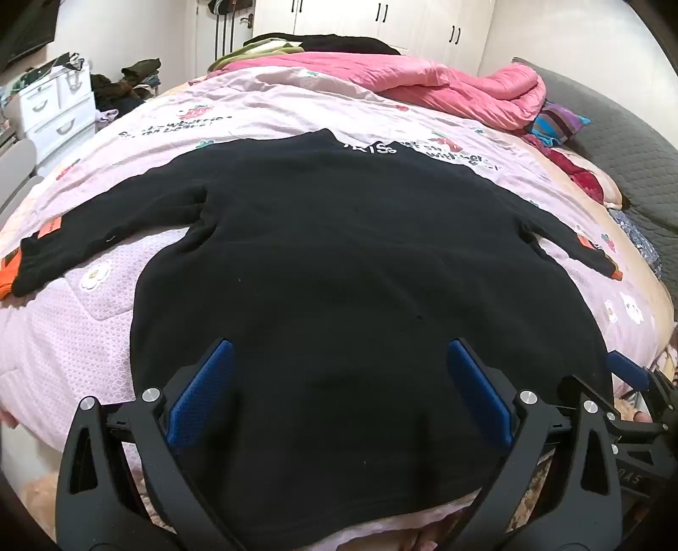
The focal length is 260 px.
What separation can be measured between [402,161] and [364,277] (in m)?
0.255

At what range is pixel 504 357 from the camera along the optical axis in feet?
0.519

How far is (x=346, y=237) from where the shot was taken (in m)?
0.218

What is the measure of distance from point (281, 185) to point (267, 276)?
0.134 metres

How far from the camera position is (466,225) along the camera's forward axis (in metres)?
0.276

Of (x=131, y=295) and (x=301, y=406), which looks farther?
(x=131, y=295)

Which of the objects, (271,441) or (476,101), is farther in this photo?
(476,101)

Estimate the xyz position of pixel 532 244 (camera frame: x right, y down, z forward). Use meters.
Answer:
(0.260, -0.034, 0.280)

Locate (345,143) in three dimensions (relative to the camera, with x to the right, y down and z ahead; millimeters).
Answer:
(10, -206, 392)

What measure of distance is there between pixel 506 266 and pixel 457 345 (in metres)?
0.174

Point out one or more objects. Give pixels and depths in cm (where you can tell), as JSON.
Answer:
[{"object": "grey headboard", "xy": [627, 148]}, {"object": "bright pink duvet", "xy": [445, 84], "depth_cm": 86.5}, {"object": "black long-sleeved sweater", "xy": [339, 254], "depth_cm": 19.6}, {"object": "pale pink printed quilt", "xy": [106, 330]}]

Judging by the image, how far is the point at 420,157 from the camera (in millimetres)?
389

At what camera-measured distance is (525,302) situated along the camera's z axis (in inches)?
7.73

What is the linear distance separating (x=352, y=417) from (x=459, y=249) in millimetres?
189

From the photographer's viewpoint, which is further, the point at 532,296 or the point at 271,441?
the point at 532,296

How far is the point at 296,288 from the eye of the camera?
0.557 feet

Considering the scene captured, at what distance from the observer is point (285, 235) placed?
210 mm

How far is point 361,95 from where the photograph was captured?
0.678 m
